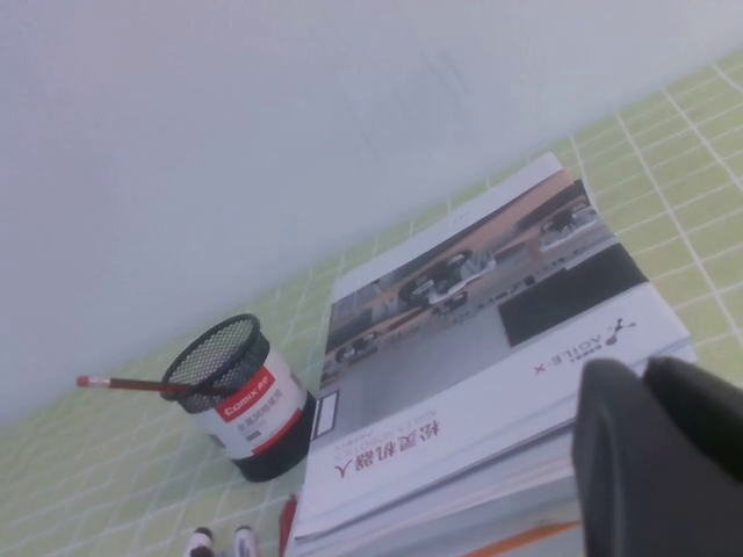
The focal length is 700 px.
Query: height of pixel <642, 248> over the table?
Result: 0.0 cm.
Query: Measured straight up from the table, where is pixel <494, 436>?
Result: 6.3 cm.
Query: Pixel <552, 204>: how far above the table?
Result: 6.5 cm.
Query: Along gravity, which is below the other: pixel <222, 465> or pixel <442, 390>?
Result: Pixel <222, 465>.
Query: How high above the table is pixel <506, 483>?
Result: 5.2 cm.
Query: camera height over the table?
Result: 27.7 cm.
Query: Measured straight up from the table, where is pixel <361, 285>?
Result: 6.3 cm.
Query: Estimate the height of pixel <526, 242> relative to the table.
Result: 6.5 cm.
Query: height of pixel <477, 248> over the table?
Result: 6.3 cm.
